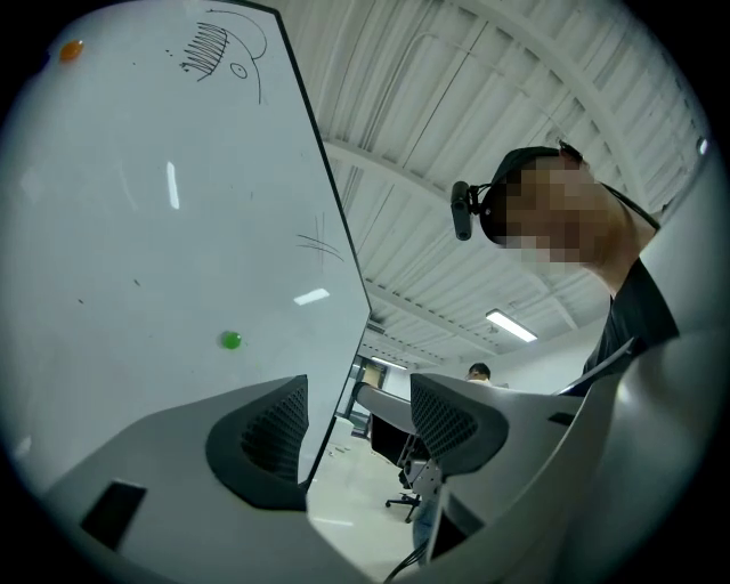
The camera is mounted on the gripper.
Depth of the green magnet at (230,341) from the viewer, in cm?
About 23.5 cm.
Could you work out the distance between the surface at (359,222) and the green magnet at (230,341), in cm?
About 193.9 cm.
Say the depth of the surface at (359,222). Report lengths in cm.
About 194.8 cm.
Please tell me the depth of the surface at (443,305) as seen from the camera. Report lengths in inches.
About 106.5 in.
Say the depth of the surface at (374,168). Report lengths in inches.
About 48.3 in.
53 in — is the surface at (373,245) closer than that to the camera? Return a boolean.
False
